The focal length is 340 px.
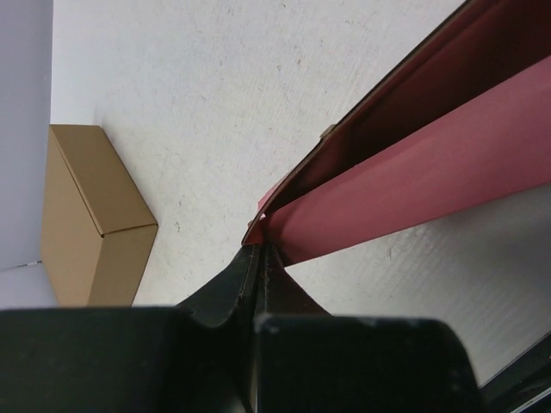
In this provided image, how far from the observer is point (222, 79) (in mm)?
264

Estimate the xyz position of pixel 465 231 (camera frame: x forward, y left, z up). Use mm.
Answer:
(160, -91, -10)

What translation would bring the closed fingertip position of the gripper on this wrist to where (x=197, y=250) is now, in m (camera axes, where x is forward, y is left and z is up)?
(0.177, 0.068, -0.022)

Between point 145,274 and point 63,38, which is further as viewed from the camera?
point 63,38

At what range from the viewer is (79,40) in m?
0.459

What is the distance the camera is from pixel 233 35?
0.248 m

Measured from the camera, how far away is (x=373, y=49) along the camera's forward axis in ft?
0.577

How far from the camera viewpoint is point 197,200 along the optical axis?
1.028 ft

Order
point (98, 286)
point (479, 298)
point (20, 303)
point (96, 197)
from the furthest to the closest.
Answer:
point (20, 303), point (98, 286), point (96, 197), point (479, 298)

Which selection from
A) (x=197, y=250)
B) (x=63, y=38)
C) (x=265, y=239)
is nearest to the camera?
(x=265, y=239)

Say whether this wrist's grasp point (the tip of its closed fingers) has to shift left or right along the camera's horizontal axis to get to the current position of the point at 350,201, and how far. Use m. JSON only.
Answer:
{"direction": "right", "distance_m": 0.028}

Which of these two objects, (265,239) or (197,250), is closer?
(265,239)

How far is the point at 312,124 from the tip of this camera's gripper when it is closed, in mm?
98

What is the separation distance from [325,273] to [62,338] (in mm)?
200

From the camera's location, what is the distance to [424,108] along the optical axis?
94mm

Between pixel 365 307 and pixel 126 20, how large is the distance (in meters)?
0.370

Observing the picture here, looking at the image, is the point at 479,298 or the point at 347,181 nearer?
the point at 347,181

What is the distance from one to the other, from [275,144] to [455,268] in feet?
0.441

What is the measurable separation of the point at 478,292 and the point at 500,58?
11.7 cm

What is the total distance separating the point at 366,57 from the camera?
0.179 meters

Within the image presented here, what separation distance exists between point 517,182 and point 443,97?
0.104 ft

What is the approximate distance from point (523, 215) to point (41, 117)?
2.485 feet

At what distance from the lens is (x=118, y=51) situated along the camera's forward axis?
0.381 m

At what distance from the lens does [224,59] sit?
258mm

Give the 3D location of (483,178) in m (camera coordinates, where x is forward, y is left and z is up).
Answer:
(0.076, -0.047, 0.007)

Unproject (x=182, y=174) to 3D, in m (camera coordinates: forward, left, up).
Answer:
(0.324, 0.087, 0.035)

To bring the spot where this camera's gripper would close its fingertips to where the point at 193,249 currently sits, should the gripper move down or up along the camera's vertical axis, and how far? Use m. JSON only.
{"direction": "down", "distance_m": 0.022}
